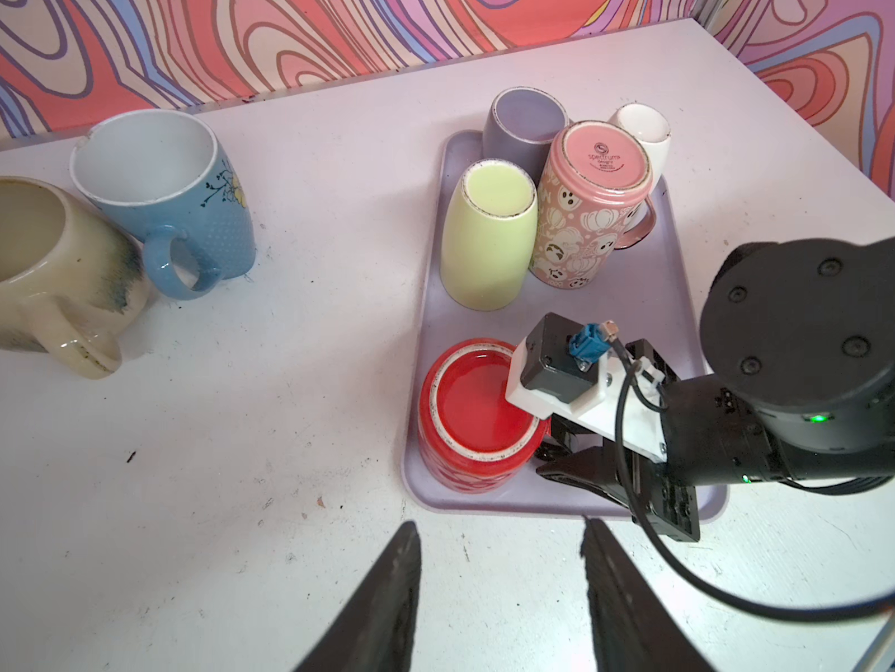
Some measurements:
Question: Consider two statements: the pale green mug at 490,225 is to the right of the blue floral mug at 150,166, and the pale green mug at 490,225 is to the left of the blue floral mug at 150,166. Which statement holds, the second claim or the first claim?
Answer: The first claim.

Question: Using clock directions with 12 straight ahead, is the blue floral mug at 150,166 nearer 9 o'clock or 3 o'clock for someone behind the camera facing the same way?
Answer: 9 o'clock.

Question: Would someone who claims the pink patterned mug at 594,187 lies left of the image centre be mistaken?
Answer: Yes.

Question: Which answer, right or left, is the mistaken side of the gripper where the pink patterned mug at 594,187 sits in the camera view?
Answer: Left.

